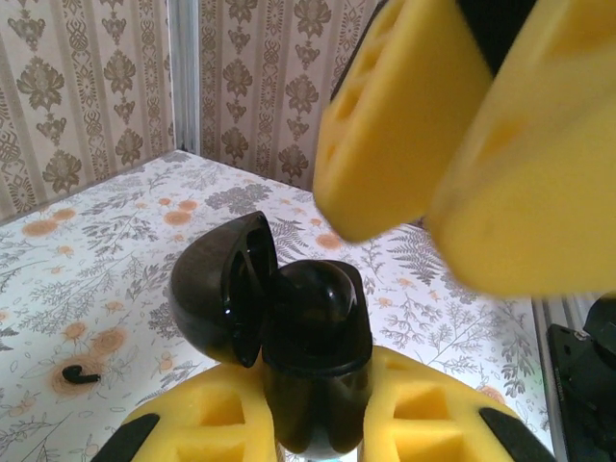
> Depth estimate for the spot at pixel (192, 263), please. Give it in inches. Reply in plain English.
Along the camera's viewing axis, the spot at pixel (192, 263) is 3 in out.
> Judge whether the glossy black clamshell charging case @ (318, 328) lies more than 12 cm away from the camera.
no
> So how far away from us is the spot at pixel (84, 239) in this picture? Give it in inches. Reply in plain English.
The depth of the spot at pixel (84, 239) is 20 in.
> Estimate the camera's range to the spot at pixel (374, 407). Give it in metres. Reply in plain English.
The spot at pixel (374, 407) has a depth from the camera of 0.07 m.
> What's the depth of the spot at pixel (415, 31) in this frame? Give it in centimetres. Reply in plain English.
From where the picture was taken, the spot at pixel (415, 31) is about 8 cm away.
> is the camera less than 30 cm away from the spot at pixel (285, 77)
no
